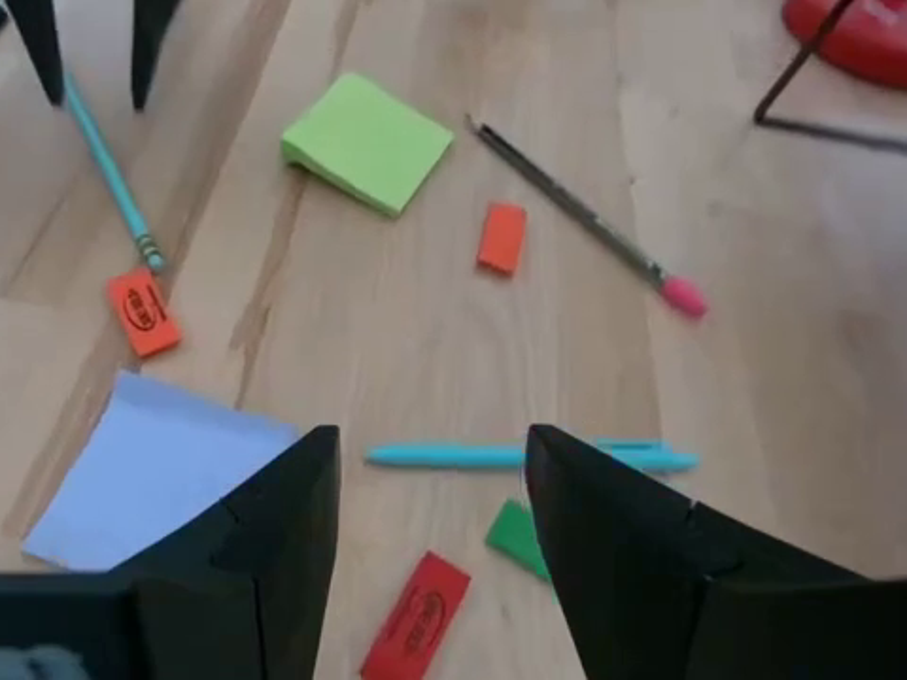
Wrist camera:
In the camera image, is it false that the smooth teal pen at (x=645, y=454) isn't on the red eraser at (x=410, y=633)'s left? No.
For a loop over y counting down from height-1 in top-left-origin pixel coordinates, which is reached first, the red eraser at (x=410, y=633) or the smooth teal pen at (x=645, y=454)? The red eraser.
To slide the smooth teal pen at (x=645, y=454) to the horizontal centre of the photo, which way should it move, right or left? Left.
